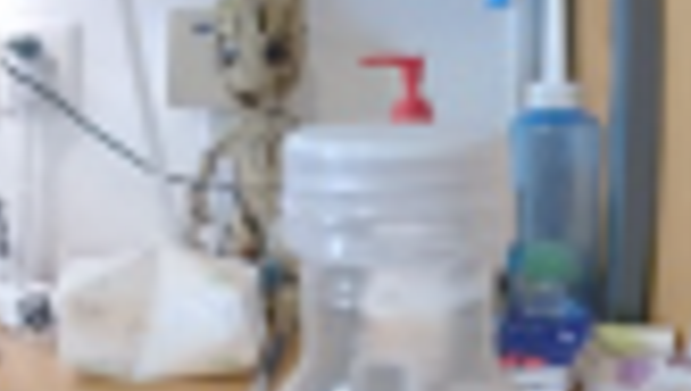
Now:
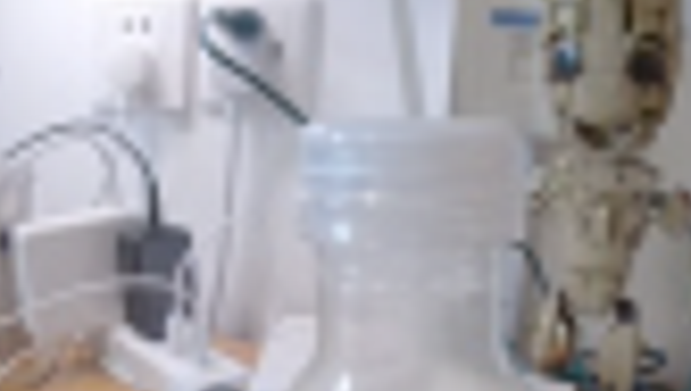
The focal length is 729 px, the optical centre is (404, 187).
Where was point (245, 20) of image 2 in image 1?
[29, 44]
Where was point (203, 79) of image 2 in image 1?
[2, 90]
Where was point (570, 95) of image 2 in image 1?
[232, 76]
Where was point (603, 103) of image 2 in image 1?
[252, 79]
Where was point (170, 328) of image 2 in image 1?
out of view
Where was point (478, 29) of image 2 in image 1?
[183, 38]
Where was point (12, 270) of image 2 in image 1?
out of view
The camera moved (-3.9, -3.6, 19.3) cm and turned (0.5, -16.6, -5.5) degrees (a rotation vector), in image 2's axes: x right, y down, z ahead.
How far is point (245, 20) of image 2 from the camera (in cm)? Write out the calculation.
In image 1: (29, 44)
Lens distortion: too large to triangulate
Depth by eye: about 47.1 cm
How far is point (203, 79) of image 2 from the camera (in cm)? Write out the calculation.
In image 1: (2, 90)
Lens distortion: too large to triangulate
Depth by eye: about 49.5 cm
